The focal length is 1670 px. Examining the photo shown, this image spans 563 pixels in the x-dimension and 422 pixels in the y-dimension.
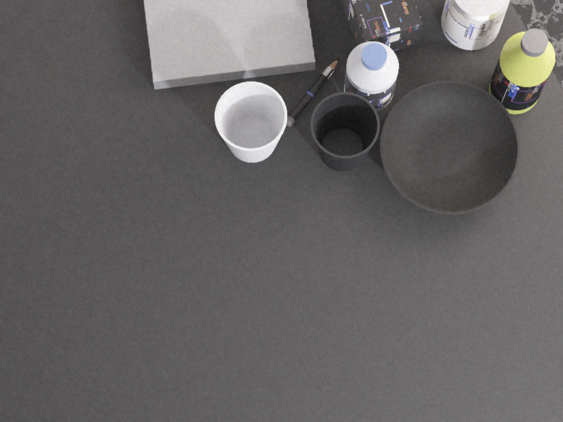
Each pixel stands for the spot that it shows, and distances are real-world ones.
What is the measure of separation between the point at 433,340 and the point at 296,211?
22.8cm

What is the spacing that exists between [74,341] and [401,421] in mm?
401

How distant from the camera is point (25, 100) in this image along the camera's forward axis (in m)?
2.072

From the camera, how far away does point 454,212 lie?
1.995 metres

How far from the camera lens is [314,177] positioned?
2048mm

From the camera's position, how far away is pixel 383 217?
2036 mm

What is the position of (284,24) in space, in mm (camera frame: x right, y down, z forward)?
(4, -230, 2065)

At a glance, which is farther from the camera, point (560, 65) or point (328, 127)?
point (560, 65)

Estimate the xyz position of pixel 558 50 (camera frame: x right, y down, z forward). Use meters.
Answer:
(0.481, -0.278, 2.902)

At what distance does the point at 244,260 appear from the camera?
2.022 m

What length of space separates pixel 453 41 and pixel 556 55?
34.02 inches

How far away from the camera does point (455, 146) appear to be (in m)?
2.054

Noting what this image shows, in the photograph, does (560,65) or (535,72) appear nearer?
(535,72)

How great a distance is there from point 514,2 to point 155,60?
1052mm

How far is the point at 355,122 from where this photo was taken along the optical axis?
2035 mm

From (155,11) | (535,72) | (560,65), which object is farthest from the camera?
(560,65)

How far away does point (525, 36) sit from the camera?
190.8 cm
